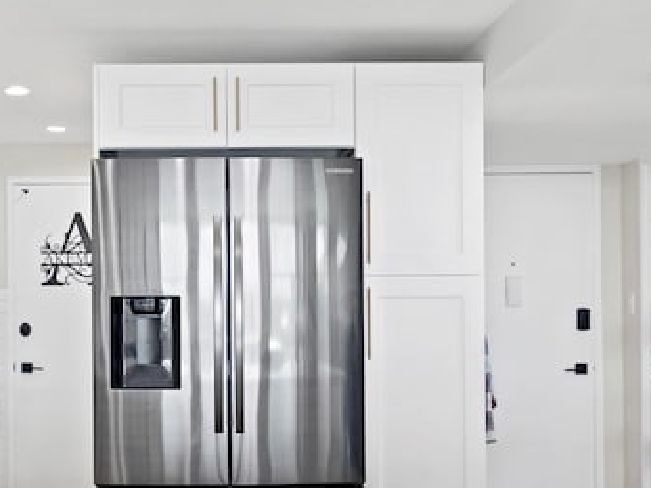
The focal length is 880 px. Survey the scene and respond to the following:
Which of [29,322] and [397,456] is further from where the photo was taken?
[29,322]

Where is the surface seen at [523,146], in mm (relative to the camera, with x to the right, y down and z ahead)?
(1039, -511, 4820)

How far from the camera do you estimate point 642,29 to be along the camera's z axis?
2811 mm

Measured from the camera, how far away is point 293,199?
3280 mm

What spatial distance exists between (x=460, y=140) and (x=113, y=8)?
139 centimetres

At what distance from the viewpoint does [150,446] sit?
3164mm

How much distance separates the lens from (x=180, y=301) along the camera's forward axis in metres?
3.21

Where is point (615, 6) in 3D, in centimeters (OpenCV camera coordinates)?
(81, -66, 260)

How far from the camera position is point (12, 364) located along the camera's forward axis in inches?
213

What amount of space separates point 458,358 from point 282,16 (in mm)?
1447

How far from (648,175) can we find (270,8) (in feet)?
9.75

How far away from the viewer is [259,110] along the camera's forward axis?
340 cm

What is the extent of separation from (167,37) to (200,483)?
5.57ft

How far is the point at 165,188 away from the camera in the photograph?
323 cm

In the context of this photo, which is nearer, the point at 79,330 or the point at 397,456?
the point at 397,456

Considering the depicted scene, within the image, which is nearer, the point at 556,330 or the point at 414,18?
the point at 414,18

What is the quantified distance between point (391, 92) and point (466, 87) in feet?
0.95

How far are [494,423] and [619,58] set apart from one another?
2.77m

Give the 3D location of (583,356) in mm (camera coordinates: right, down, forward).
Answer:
(1526, 678, 5393)

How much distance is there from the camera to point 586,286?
5419 millimetres

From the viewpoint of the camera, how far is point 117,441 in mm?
3155
